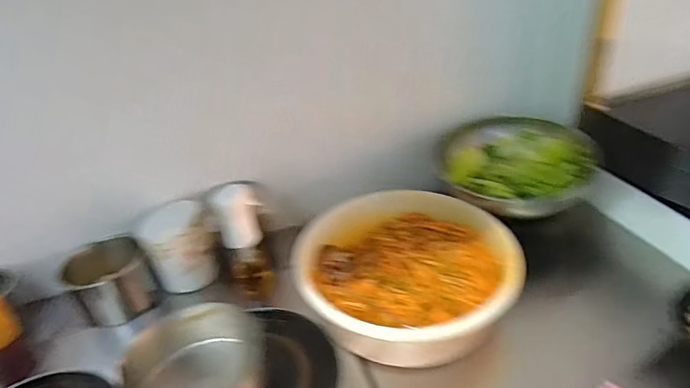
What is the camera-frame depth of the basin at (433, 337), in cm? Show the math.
Edges: (291, 273), (526, 273)
Physical size across the view ≈ 39.9 cm
Size in pixels = 526 − 291 = 235 px
Focal length ≈ 470 px
Distance = focal length × physical size / size in pixels = 470 × 39.9 / 235 = 79.8 cm
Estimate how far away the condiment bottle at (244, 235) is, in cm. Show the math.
Edges: (228, 183), (266, 302)
Physical size across the view ≈ 22.4 cm
Size in pixels = √((266 − 228)² + (302 − 183)²) = 125 px
Distance = focal length × physical size / size in pixels = 470 × 22.4 / 125 = 84.2 cm
